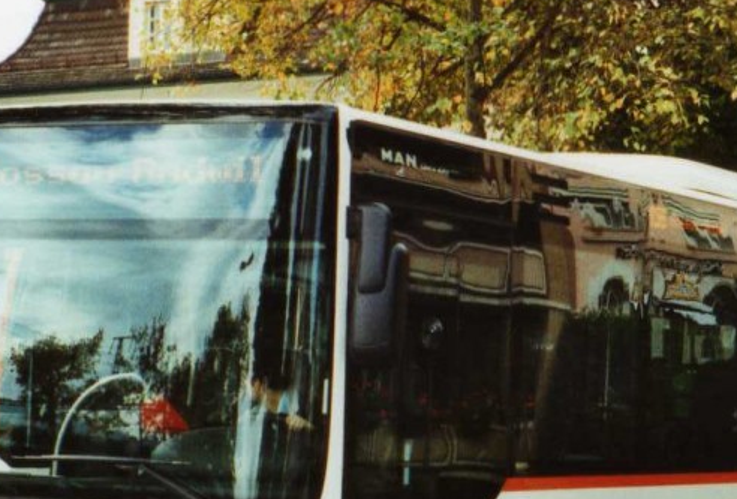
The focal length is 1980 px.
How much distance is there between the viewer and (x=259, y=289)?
8367 millimetres

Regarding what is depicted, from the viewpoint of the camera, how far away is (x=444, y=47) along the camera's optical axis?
1927 centimetres

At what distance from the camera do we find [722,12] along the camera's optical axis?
20.9m

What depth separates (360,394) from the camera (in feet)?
27.7

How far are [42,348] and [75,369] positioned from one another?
0.19 m

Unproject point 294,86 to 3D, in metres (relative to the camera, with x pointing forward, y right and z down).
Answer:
(24.16, -0.90, -1.99)

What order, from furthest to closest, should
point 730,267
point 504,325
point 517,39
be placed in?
point 517,39, point 730,267, point 504,325

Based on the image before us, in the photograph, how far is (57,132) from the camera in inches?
352

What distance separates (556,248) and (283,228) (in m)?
2.27

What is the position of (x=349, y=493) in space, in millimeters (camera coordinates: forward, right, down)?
(8349, -79, 1030)

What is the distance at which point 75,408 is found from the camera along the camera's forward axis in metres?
8.47

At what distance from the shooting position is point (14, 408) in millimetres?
8639

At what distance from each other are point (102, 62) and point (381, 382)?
38.5 m

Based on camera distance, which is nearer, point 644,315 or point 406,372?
point 406,372

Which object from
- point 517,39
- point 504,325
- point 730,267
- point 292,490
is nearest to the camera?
point 292,490

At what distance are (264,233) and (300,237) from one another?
0.16 m

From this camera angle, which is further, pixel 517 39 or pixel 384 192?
pixel 517 39

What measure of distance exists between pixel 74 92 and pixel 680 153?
2365 centimetres

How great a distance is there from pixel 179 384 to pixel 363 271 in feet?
3.08

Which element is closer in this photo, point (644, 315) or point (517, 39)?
point (644, 315)

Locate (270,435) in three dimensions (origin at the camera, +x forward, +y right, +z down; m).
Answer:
(8.19, -0.40, 0.77)

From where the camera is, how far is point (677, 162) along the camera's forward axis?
1268cm

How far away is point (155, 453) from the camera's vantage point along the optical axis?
8316 millimetres
